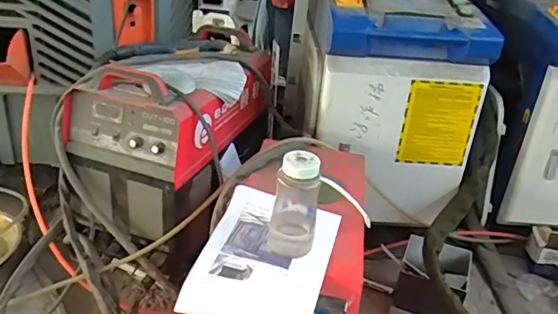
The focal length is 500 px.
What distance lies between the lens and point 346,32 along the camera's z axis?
118.4 centimetres

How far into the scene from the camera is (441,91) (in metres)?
1.273

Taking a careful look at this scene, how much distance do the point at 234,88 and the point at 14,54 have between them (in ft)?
1.908

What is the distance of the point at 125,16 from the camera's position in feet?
4.342

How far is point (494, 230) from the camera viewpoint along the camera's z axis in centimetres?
159.7

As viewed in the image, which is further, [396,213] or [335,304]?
[396,213]

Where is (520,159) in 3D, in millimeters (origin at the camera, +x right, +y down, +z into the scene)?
(718, 8, 1496)

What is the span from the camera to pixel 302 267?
851 mm

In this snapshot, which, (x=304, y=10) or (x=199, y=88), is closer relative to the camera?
(x=199, y=88)

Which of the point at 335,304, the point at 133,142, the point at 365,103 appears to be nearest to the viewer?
the point at 335,304

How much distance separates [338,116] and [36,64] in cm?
79.4

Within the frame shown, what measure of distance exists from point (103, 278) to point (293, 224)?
0.541 metres

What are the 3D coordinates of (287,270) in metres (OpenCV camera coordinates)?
(0.014, 0.189, 0.842)

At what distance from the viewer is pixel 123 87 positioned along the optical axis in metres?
1.086

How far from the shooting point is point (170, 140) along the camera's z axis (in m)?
1.076

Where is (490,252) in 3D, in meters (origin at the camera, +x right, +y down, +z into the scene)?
(0.646, 0.291, 1.532)

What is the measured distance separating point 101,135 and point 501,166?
120.7 cm

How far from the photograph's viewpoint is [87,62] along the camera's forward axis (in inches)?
52.61

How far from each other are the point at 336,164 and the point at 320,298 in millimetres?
401

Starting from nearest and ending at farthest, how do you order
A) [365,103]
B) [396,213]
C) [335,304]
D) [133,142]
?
[335,304] < [133,142] < [365,103] < [396,213]

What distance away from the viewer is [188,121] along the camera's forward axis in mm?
1075

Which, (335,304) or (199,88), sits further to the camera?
(199,88)

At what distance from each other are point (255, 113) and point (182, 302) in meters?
0.679
